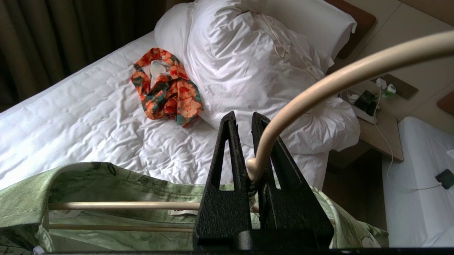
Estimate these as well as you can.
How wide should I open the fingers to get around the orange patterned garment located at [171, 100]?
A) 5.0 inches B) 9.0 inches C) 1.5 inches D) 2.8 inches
B
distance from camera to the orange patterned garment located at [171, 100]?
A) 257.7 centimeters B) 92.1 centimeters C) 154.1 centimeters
B
